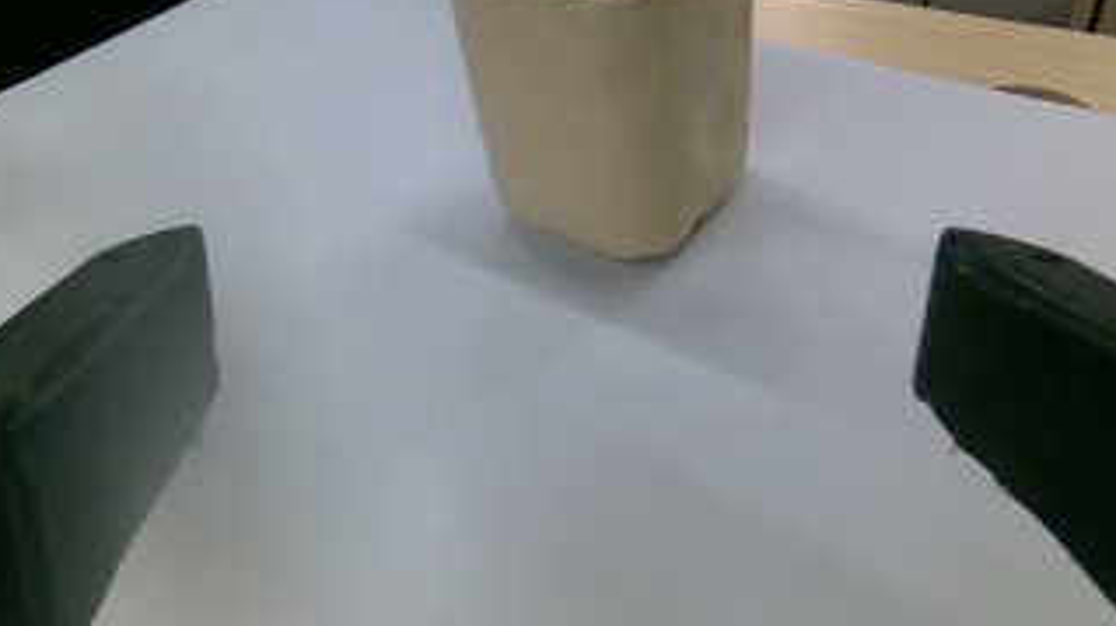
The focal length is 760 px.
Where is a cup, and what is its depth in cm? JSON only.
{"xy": [606, 57], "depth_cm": 22.1}
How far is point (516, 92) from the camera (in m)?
0.26
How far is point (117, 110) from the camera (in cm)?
46.3
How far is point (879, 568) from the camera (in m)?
0.18
